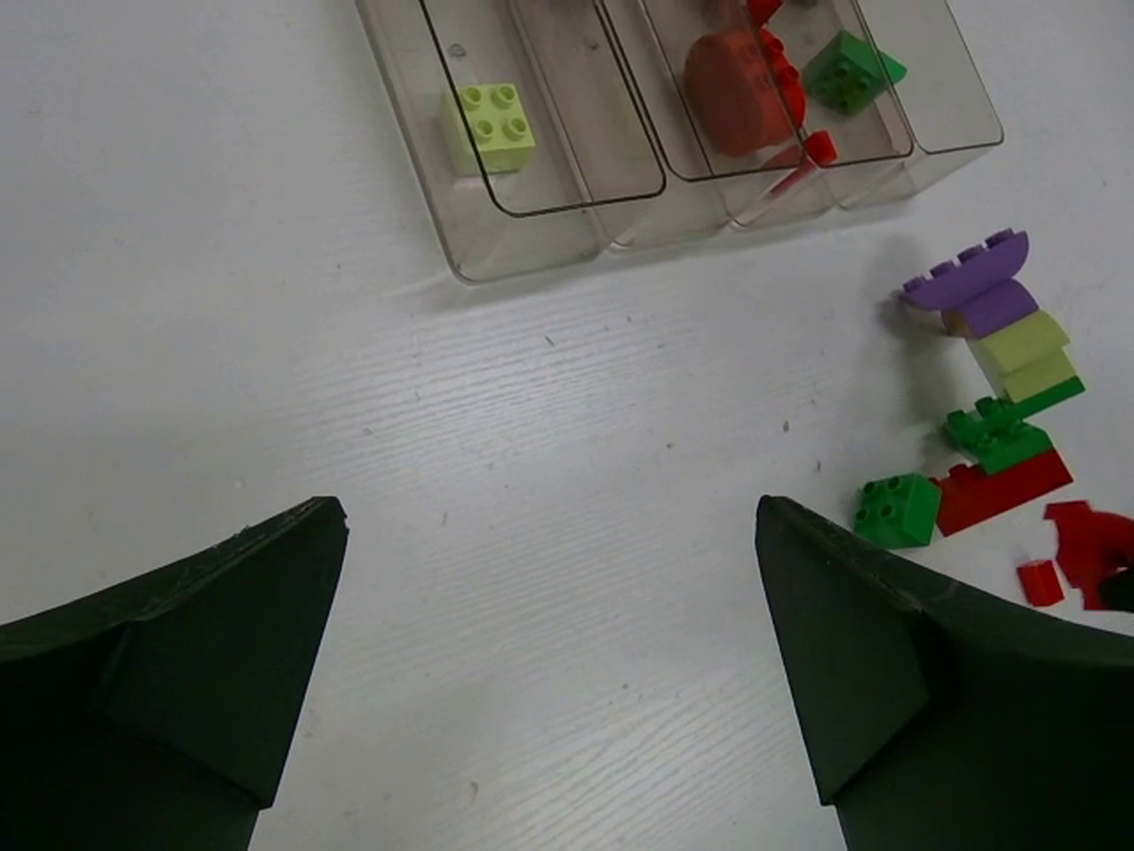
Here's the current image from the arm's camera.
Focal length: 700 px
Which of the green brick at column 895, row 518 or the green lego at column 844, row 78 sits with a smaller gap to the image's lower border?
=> The green brick.
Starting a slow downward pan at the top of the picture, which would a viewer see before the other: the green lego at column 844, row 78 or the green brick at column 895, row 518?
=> The green lego.
